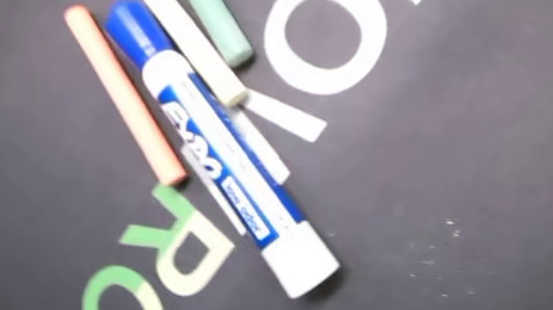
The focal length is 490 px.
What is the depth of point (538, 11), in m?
0.134
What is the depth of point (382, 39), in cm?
15.2
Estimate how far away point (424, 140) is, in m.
0.147
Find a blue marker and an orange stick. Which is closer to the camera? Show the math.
Blue marker: at (298, 257), depth ≈ 14.6 cm
Orange stick: at (136, 114), depth ≈ 18.1 cm
Comparison: 14.6 < 18.1
Closer: blue marker
